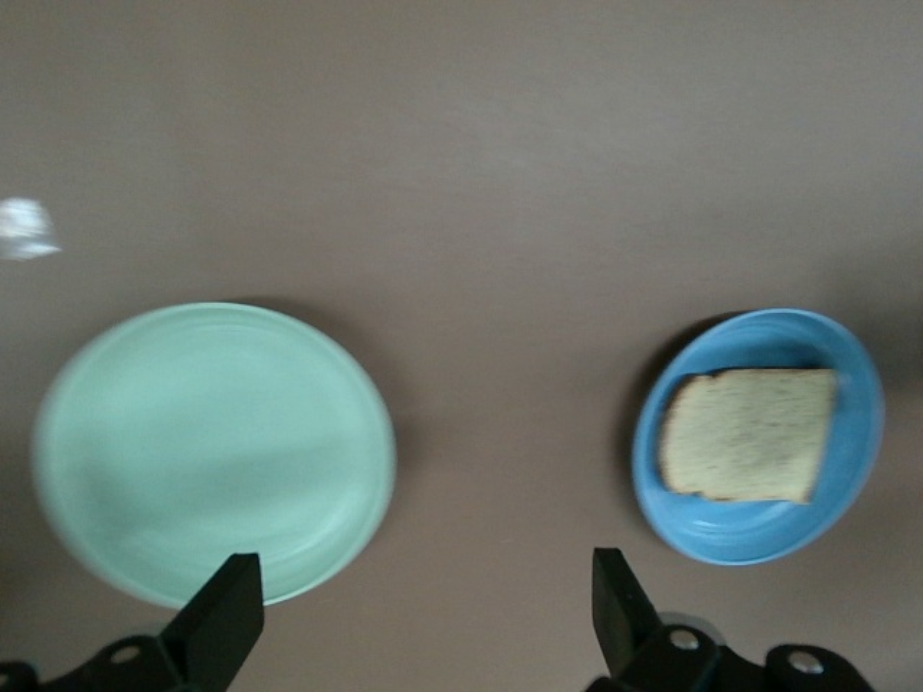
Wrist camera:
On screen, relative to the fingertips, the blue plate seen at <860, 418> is higher.
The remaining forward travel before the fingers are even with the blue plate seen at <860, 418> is 256 millimeters.
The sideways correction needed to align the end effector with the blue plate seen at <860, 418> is 309 millimeters right.
